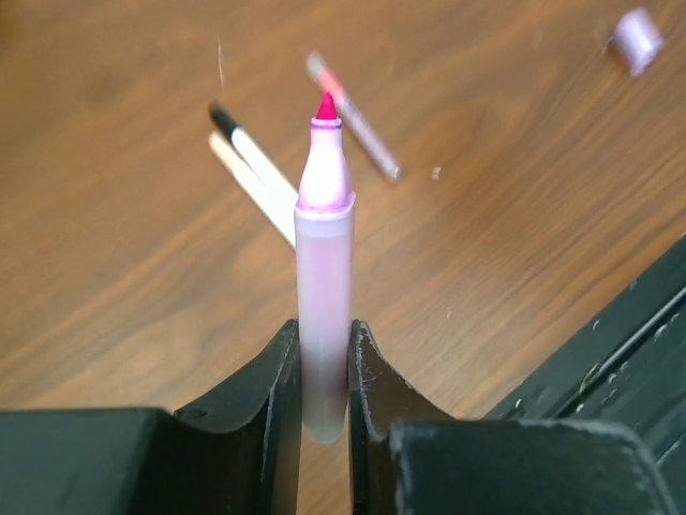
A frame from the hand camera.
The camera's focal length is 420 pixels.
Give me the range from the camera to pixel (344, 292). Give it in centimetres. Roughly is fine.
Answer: 11 cm
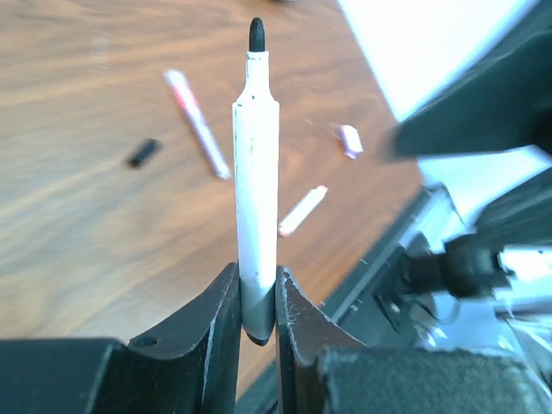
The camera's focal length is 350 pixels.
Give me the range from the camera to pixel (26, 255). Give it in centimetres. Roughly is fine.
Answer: 24 cm
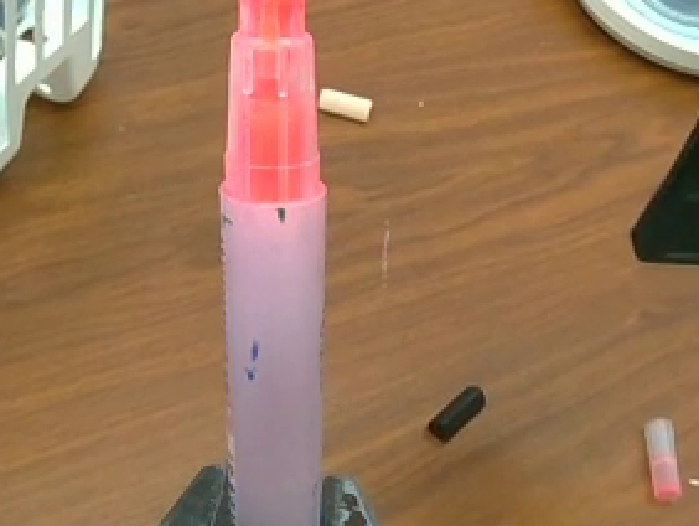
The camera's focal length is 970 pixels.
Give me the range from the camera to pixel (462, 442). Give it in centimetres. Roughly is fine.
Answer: 46 cm
